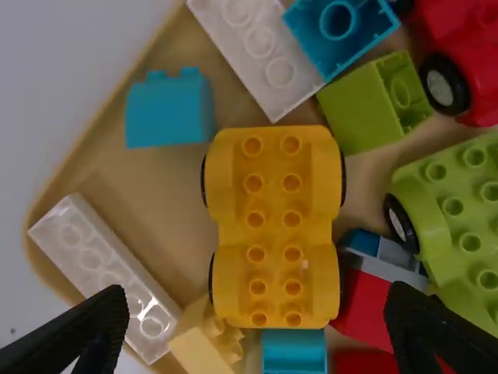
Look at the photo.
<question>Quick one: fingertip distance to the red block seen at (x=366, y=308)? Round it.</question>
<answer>7 centimetres.</answer>
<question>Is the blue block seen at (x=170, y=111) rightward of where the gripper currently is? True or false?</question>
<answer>False.</answer>
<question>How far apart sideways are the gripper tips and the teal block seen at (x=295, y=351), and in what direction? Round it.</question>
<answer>2 centimetres to the right.</answer>
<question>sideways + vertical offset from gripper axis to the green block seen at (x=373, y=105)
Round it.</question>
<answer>5 centimetres to the right, then 5 centimetres up.</answer>
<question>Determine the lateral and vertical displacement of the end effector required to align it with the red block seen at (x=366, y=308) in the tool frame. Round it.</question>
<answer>5 centimetres to the right, then 4 centimetres down.</answer>
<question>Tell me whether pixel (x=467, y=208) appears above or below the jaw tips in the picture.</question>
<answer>Above.</answer>
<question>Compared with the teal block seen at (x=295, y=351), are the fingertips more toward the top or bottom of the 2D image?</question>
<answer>Top.</answer>
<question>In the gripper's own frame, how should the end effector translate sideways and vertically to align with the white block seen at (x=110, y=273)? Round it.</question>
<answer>8 centimetres to the left, then 4 centimetres down.</answer>
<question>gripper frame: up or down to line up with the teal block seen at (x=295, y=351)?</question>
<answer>Down.</answer>
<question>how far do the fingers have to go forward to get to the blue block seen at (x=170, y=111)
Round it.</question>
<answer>6 centimetres.</answer>
